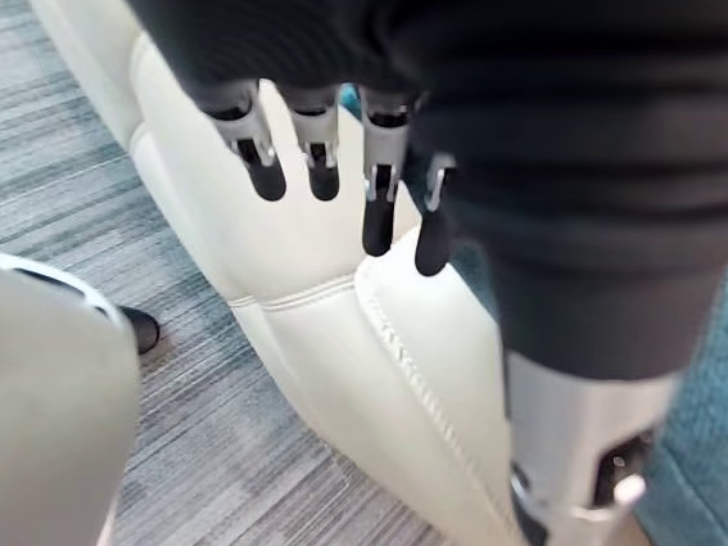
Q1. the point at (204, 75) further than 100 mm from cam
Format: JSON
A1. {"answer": false}

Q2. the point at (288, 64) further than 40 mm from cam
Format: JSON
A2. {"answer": true}

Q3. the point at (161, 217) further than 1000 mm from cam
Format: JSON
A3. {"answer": false}

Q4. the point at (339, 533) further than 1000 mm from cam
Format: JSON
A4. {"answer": false}

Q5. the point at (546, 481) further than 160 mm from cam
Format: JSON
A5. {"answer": false}

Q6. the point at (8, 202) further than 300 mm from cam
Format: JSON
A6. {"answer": true}

